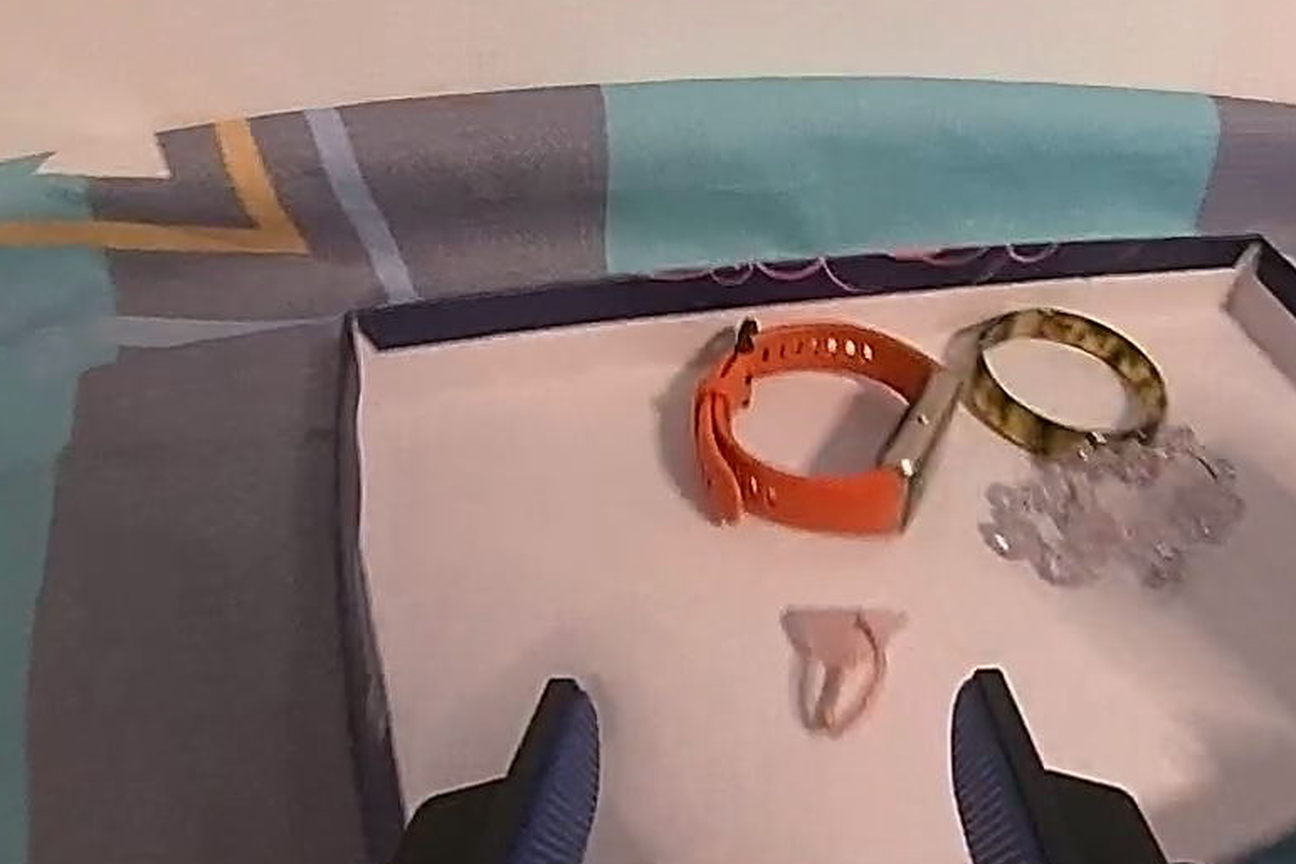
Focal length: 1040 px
Which side should I shove the orange watch from, left or right, so it slides out of the frame across the more distant side edge?
right
Reading the photo row by row from the top, which of the pale pink charm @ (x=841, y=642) or the orange watch would you reach first?
the orange watch
On a centred gripper, which side is a bumper pad against the orange watch least needed, left or right?
left
